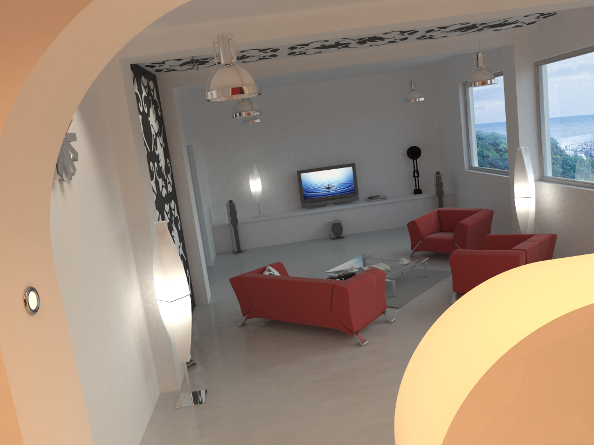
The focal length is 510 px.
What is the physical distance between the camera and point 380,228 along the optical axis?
465 inches

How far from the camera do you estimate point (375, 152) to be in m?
12.1

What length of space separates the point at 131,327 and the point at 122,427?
91 centimetres

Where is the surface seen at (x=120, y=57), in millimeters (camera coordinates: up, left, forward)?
(1510, 1611, 4707)

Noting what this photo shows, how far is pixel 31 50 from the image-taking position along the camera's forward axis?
1475mm

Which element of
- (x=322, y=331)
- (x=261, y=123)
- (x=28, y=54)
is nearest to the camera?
(x=28, y=54)

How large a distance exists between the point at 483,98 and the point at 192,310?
21.6 ft

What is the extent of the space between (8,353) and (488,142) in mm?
9507

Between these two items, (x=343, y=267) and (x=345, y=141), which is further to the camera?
(x=345, y=141)

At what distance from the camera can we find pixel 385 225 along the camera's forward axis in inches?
465

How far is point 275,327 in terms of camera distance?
21.8 feet

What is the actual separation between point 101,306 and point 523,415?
10.3ft

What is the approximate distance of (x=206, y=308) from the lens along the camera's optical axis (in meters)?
7.79

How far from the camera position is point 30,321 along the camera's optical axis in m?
1.82

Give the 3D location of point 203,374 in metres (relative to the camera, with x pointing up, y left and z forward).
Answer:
(-1.64, 1.01, 5.56)

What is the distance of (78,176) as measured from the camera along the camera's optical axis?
3.83m

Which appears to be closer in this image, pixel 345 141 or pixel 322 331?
pixel 322 331

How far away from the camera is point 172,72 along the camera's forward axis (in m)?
7.33

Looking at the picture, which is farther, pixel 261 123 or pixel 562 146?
pixel 261 123

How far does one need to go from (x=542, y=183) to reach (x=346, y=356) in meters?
4.41

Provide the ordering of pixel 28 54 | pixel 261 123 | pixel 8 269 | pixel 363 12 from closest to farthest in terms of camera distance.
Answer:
1. pixel 28 54
2. pixel 8 269
3. pixel 363 12
4. pixel 261 123

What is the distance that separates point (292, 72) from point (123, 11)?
19.9 feet

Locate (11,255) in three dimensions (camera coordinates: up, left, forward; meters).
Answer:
(-0.11, 0.96, 1.74)
